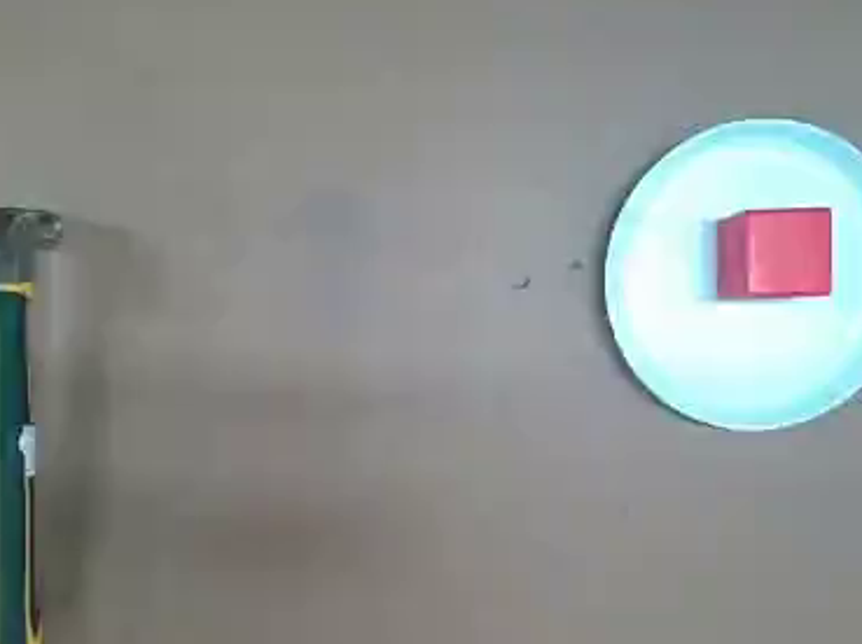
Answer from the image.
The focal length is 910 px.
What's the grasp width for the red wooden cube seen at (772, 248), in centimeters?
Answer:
6.1
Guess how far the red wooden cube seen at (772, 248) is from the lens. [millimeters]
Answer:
503
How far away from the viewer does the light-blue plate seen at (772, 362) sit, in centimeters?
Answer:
55.5
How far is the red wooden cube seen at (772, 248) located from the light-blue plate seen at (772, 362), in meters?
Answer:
0.082
